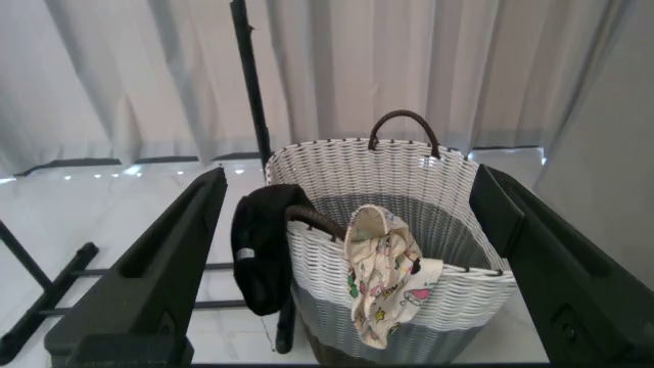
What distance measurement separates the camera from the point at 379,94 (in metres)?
1.419

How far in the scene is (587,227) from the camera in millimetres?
1025

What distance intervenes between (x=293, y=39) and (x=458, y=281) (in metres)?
1.139

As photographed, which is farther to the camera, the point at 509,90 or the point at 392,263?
the point at 509,90

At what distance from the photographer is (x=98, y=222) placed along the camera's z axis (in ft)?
4.070

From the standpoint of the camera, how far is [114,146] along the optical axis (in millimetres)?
1575

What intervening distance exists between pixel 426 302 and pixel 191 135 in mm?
1341

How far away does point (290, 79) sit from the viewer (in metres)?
1.375

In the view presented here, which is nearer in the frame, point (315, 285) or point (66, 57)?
point (315, 285)

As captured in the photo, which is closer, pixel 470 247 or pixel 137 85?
pixel 470 247

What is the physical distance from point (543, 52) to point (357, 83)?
76.9cm

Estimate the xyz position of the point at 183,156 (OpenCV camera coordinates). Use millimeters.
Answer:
(-684, -136, 1600)

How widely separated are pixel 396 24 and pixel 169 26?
90.0 cm

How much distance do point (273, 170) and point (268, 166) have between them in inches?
1.02

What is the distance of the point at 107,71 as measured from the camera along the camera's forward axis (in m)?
1.425

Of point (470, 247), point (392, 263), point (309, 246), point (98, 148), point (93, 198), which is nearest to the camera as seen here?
point (392, 263)

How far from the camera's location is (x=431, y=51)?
1.300m

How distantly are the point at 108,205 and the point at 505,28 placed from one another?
5.646ft

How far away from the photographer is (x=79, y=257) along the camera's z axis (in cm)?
106.2

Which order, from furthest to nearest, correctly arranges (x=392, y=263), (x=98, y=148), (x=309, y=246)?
(x=98, y=148) > (x=309, y=246) > (x=392, y=263)

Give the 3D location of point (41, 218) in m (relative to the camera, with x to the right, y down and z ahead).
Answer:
(-1.103, 0.129, 1.271)

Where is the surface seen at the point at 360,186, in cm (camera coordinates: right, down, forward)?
(8.3, 0.4, 77.8)

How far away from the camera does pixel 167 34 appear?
4.355 feet
